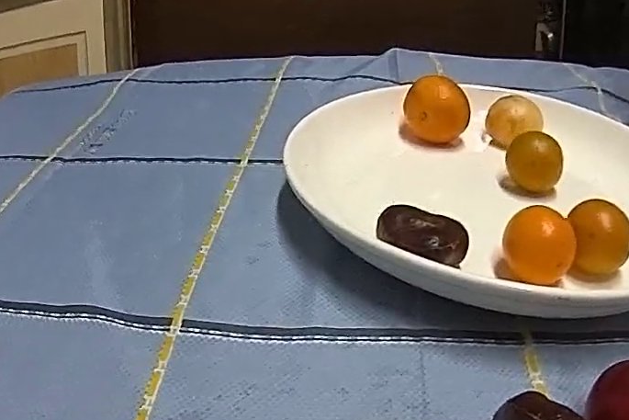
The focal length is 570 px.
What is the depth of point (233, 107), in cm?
46.0
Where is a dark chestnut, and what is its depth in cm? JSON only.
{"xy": [432, 235], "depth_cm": 24.2}
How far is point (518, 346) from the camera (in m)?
0.232
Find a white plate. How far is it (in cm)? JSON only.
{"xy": [350, 161], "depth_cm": 34.9}
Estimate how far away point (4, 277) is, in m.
0.290
